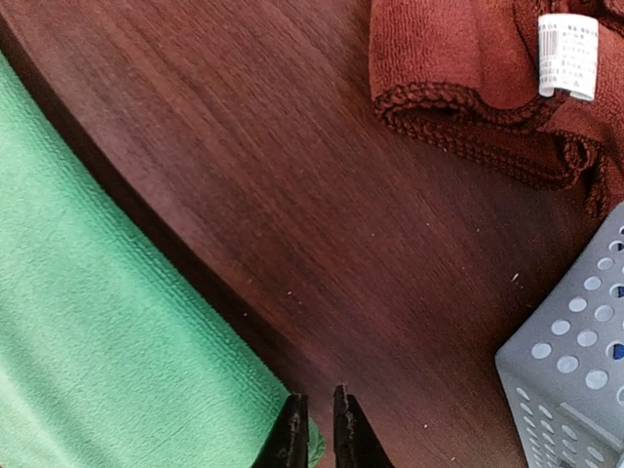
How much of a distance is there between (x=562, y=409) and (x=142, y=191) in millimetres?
167

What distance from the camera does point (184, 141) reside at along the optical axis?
9.4 cm

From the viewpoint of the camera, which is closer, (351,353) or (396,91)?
(396,91)

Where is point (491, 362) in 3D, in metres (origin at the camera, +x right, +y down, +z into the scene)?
(0.088, 0.065, 0.141)

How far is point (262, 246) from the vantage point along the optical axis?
105 mm

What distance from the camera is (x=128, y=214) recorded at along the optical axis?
93 mm

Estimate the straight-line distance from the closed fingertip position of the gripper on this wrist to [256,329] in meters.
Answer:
0.04

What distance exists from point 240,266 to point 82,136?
0.07 m

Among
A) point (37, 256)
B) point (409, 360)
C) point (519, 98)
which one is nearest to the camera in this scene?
point (37, 256)

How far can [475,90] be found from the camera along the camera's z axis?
8.7 centimetres

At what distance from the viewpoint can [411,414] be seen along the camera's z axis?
0.13 meters

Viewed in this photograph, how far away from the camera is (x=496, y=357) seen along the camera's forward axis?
0.13 metres

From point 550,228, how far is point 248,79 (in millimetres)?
153

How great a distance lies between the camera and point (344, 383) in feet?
0.40

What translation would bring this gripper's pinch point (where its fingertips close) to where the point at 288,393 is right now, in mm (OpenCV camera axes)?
(-12, 2, 14)

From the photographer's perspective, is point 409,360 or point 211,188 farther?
point 409,360

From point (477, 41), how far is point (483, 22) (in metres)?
0.03

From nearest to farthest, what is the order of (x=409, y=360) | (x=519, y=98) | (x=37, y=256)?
(x=37, y=256)
(x=519, y=98)
(x=409, y=360)

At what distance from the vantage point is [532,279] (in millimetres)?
139

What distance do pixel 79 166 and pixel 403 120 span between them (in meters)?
0.11

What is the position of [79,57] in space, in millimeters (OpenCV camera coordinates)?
(-79, -58, 79)

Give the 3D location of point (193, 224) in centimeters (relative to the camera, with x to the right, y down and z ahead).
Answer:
(-3.8, -0.2, 9.9)

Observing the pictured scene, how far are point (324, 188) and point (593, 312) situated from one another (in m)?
0.13

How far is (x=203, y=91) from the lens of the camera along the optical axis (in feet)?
0.30

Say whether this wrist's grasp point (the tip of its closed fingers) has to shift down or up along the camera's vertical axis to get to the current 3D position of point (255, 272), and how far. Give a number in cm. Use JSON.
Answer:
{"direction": "up", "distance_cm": 4.1}

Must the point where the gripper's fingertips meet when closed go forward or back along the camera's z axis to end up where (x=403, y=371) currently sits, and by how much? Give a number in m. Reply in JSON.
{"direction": "forward", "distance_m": 0.035}

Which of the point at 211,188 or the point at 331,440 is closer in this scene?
the point at 211,188
